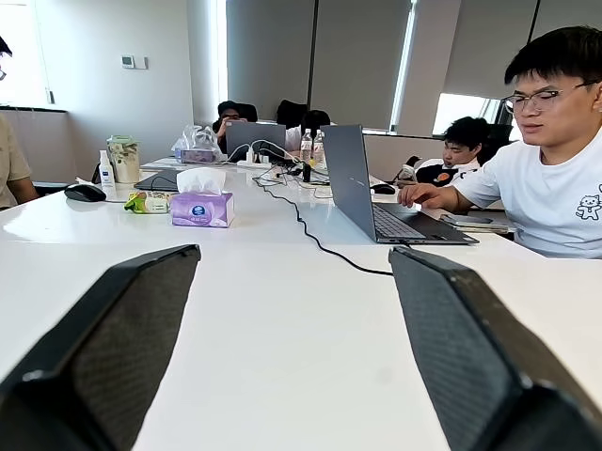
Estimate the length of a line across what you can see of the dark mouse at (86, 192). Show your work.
Physical span ~ 9.8 cm
Edge pixels: (64, 192), (103, 192)
Apparent span = 103 - 64 = 39 px
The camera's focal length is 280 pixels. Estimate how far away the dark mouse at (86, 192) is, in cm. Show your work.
Depth = focal length * physical span / apparent span = 280 * 9.8 / 39 = 70.4 cm
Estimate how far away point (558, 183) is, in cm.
78.2
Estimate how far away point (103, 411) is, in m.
0.06
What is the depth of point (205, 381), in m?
0.27
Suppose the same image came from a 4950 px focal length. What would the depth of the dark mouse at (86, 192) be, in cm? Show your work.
Depth = focal length * physical span / apparent span = 4950 * 9.8 / 39 = 1243.8 cm
